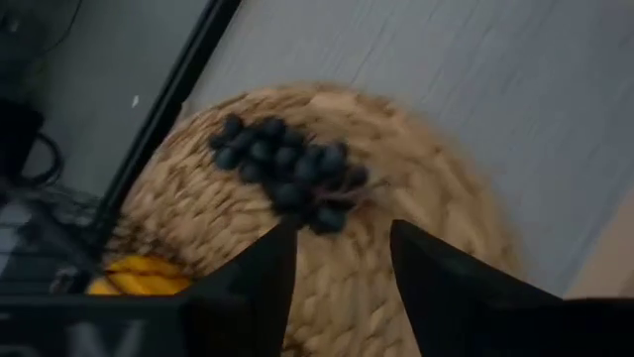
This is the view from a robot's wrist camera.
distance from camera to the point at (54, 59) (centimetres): 192
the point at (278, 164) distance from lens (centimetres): 22
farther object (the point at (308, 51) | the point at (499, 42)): point at (308, 51)
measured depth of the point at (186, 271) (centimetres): 28
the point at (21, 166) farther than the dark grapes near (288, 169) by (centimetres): 158
